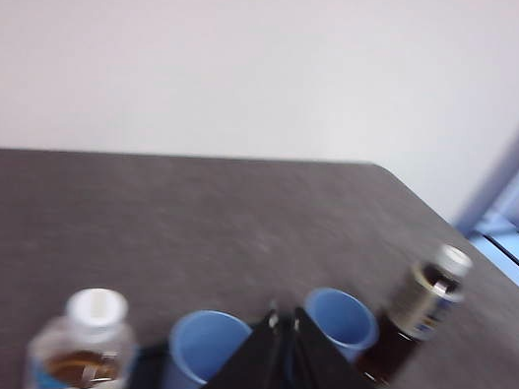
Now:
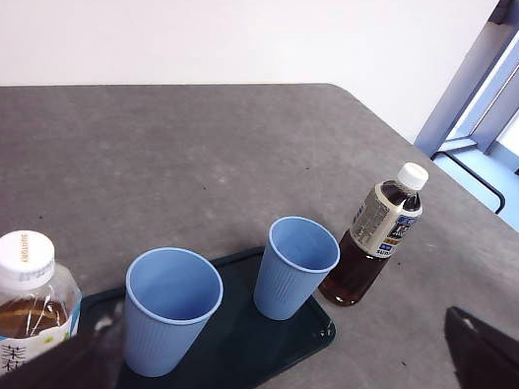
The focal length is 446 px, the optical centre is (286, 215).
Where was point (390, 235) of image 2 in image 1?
[426, 316]
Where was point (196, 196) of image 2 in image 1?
[238, 262]
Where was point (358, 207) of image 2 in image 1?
[395, 284]
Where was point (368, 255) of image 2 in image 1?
[404, 334]
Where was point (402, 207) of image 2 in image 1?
[438, 288]
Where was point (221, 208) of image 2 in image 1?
[261, 275]
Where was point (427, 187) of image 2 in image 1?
[465, 269]
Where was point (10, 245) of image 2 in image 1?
[84, 301]
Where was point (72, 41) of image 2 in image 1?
[143, 116]
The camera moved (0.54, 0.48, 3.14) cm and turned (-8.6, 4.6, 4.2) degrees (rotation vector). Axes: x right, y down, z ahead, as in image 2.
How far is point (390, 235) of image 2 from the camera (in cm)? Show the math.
In image 1: (426, 316)
Lens distortion: small
With the camera's turn undone = (426, 316) rotated by (8.6, -4.6, -4.2) degrees = (389, 237)
Parallax in y = 237 - 235 = 2 px, too small to triangulate
Depth by eye ~ 50.6 cm
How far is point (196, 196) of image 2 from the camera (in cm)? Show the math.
In image 1: (238, 262)
Lens distortion: small
With the camera's turn undone = (238, 262) rotated by (8.6, -4.6, -4.2) degrees = (203, 200)
Parallax in x = 203 - 196 = 7 px, too small to triangulate
Depth by eye ~ 66.2 cm
